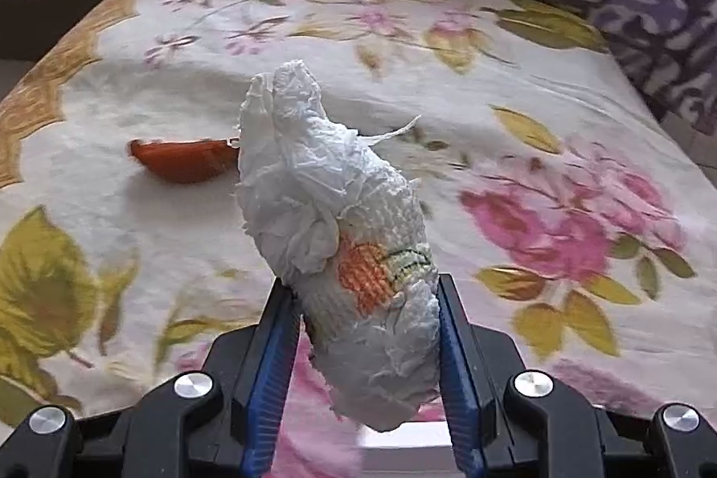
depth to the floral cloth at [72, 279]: 0.255 m
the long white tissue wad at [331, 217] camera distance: 0.103 m
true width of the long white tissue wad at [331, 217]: 0.036 m
